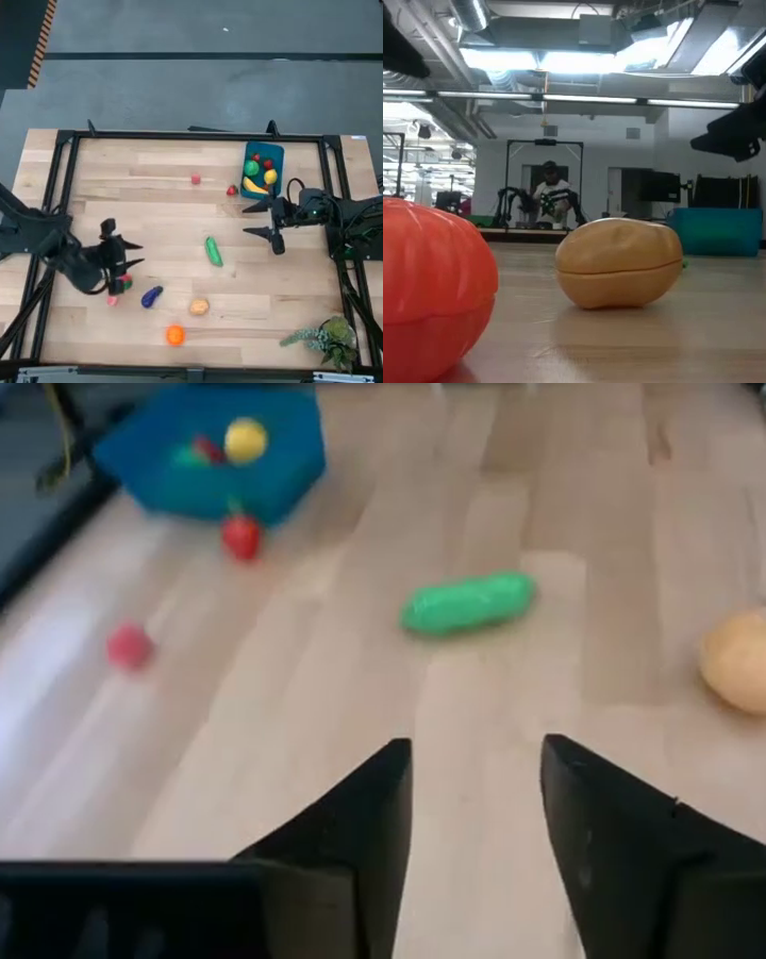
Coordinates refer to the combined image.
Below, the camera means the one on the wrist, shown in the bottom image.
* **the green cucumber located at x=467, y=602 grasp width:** 3 cm
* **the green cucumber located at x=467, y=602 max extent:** 9 cm
